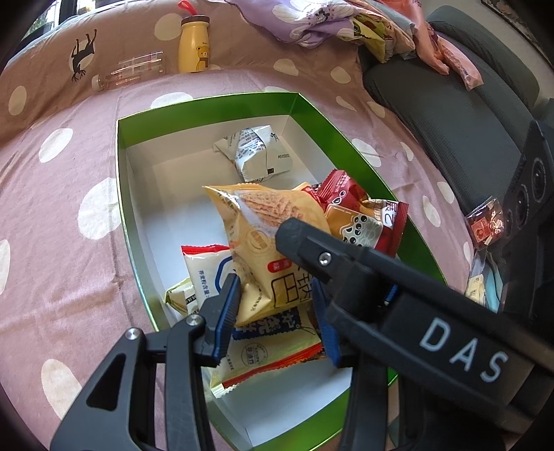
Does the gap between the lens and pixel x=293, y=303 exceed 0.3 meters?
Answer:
nope
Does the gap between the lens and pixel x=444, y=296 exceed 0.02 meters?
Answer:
yep
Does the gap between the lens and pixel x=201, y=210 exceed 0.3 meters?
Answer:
nope
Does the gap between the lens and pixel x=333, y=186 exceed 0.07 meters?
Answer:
yep
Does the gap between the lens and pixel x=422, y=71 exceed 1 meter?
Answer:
nope
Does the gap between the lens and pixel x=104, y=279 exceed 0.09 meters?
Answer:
yep
